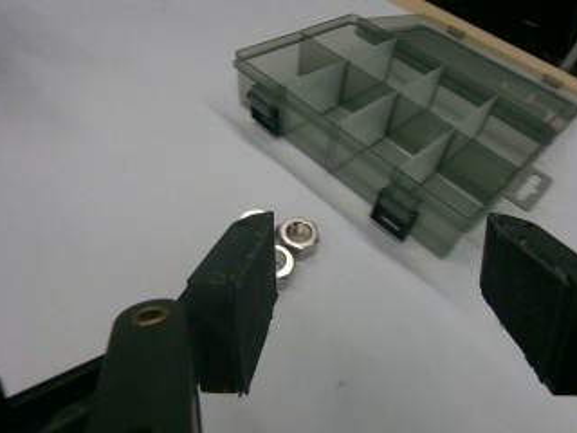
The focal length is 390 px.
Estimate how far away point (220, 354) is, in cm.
7.2
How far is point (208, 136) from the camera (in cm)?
27.3
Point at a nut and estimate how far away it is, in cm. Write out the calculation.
Location: (296, 231)
Edge pixels: (285, 221), (313, 249)
Size in the image = √((313 - 285)² + (249 - 221)²) = 40 px
Real size ≈ 2.2 cm
Depth = focal length × real size / size in the image = 390 × 2.2 / 40 = 21.5 cm
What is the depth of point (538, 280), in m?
0.078
